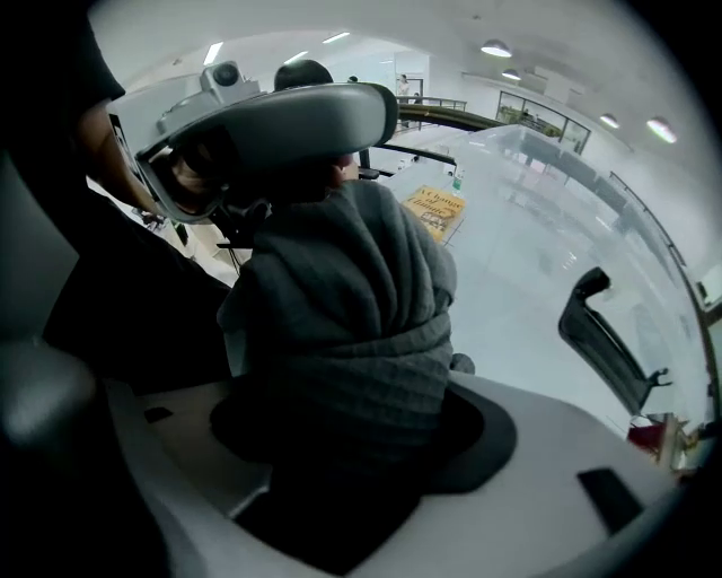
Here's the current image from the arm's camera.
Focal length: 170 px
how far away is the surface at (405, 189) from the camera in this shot about 55.6 cm
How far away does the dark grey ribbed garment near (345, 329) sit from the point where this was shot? about 9.4 cm
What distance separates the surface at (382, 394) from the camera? about 7.7 cm
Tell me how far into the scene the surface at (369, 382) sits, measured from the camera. about 7.9 cm
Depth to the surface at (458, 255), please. about 39.2 cm
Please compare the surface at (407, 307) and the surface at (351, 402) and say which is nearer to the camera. the surface at (351, 402)
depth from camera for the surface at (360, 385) about 7.9 cm
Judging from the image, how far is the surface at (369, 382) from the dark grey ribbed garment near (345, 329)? about 3.1 cm
